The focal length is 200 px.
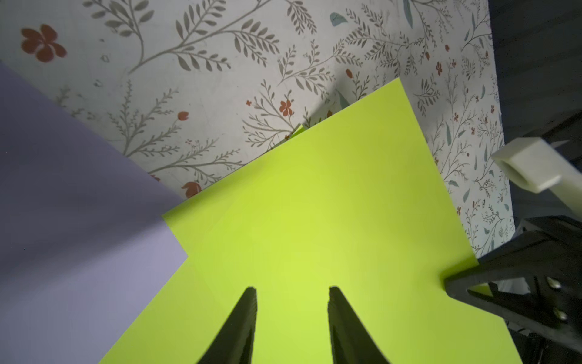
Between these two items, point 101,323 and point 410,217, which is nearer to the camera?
point 101,323

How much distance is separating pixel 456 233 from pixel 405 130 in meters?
0.091

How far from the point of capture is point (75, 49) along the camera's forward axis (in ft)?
0.368

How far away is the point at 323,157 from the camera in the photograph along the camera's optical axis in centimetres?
15.1

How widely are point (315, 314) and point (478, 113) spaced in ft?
1.410

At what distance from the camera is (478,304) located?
16.1 centimetres

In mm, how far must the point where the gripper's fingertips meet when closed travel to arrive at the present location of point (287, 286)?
68

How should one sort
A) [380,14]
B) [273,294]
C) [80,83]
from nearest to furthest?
[80,83]
[273,294]
[380,14]

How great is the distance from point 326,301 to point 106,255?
153 mm

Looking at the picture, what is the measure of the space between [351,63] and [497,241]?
479mm

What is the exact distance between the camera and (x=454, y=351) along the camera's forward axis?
0.182 meters

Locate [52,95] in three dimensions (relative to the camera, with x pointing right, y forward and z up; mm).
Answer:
(-126, 108, 43)

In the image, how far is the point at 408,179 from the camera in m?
0.159

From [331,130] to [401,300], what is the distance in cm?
14.5

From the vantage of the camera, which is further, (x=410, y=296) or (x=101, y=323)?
(x=410, y=296)

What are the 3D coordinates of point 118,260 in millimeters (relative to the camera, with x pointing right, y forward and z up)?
(-104, 123, -45)

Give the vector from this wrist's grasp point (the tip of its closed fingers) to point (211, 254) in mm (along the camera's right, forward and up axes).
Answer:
(-57, 52, 2)

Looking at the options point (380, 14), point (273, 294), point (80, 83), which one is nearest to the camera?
point (80, 83)

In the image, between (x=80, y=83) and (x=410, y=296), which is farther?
(x=410, y=296)

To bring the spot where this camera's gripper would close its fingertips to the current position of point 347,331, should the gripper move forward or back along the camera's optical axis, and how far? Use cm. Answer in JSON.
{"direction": "back", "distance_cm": 2.7}

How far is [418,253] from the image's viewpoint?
16.7cm

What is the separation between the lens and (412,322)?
175mm

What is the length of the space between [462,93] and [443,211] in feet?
0.905

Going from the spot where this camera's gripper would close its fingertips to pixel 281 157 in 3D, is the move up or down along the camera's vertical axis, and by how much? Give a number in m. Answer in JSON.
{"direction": "up", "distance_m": 0.067}

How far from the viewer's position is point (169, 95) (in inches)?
5.28

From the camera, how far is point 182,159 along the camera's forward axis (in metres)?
0.139

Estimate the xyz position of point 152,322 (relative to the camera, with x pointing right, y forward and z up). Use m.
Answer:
(-0.090, 0.133, -0.086)
